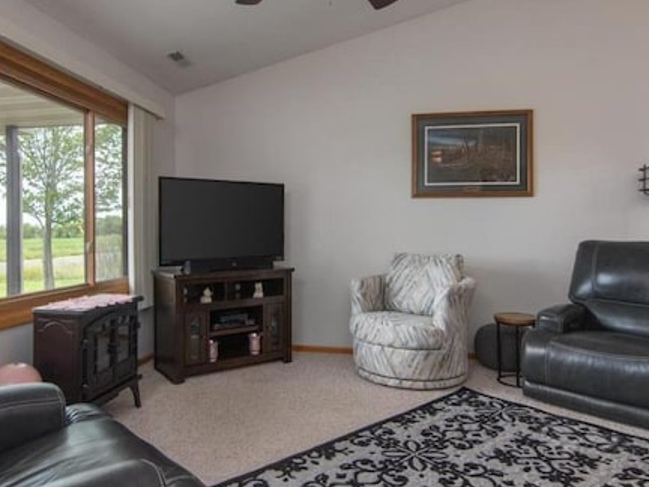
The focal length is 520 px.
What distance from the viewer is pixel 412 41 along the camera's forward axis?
4.62 m

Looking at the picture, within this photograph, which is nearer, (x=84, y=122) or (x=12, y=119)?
(x=12, y=119)

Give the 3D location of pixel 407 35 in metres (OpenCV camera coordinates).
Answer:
(0.73, -1.85, 4.62)

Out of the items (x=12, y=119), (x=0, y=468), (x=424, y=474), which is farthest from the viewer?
(x=12, y=119)

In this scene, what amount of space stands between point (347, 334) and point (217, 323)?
1257 millimetres

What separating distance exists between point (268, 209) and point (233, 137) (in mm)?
914

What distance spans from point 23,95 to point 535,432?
11.7 feet

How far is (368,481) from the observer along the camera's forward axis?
2398 mm

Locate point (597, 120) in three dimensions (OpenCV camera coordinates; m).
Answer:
(2.21, -1.01, 4.45)

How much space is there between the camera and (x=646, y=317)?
11.7 ft

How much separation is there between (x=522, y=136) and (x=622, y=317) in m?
1.66

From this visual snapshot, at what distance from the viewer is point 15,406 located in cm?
162

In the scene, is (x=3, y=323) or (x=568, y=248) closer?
(x=3, y=323)

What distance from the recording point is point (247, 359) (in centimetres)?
416

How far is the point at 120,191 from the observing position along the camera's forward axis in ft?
13.3

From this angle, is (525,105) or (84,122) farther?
(525,105)

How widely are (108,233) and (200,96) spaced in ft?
5.49

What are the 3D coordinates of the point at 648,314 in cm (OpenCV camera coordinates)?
(205, 45, 358)

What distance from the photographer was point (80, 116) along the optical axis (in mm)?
3589

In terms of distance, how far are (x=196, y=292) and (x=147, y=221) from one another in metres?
0.74

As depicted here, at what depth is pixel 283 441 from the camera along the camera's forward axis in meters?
2.79

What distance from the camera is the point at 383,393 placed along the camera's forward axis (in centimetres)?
364

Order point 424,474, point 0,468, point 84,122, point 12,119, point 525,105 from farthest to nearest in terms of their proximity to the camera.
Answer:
point 525,105, point 84,122, point 12,119, point 424,474, point 0,468
